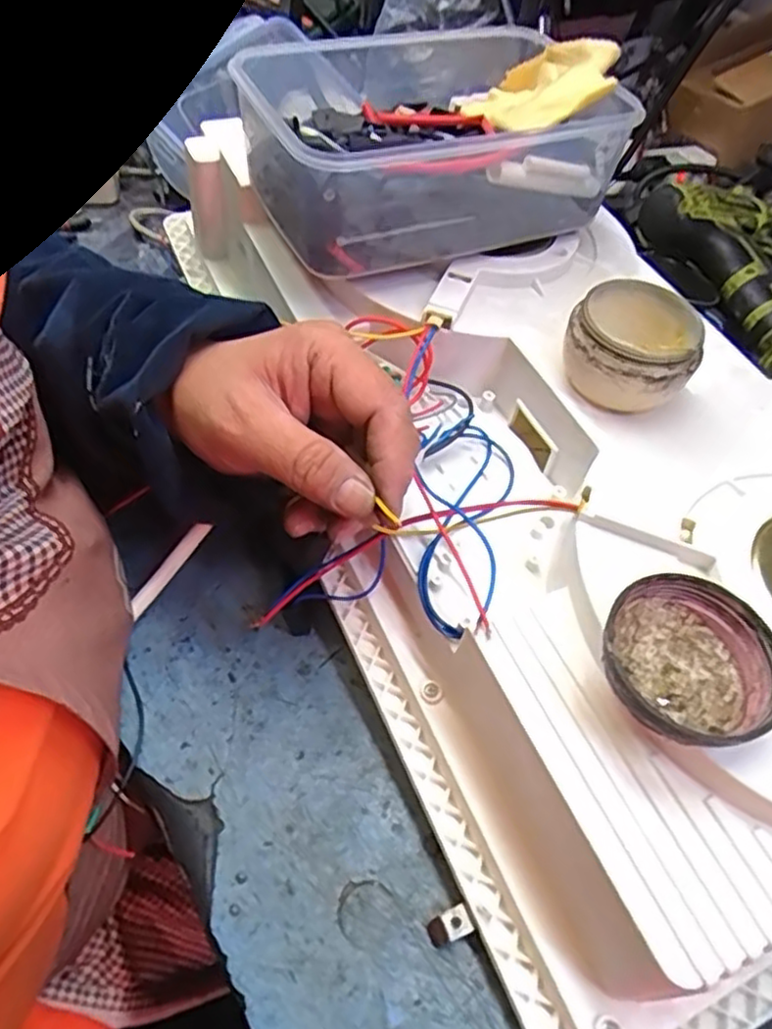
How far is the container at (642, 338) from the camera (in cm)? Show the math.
Edges: (562, 346), (703, 346)
Real size: about 7.0 cm
Apparent size = 703 - 562 = 141 px
Focal length: about 690 px
Depth = focal length * real size / apparent size = 690 * 7.0 / 141 = 34.3 cm
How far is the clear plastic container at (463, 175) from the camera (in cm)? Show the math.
Edges: (246, 162), (643, 116)
Real size: about 22.4 cm
Apparent size = sqrt((643 - 246)^2 + (162 - 116)^2) = 400 px
Depth = focal length * real size / apparent size = 690 * 22.4 / 400 = 38.6 cm
